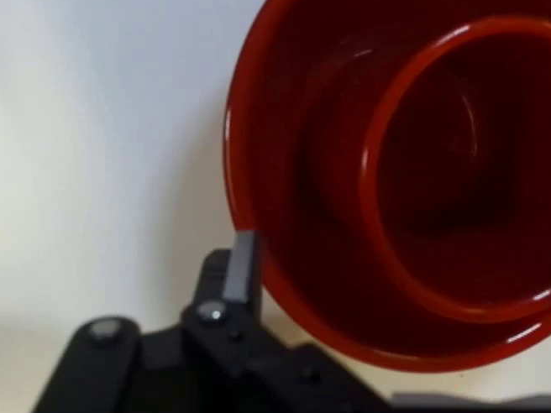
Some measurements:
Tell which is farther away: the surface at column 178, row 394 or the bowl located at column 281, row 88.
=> the bowl located at column 281, row 88
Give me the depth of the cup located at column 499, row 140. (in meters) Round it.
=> around 0.24m
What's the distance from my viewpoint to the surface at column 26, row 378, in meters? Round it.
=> around 0.25m
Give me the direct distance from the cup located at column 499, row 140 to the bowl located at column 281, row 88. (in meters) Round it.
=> around 0.09m
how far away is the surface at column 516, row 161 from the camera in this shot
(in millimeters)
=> around 234mm
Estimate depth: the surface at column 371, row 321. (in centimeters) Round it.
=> around 21cm
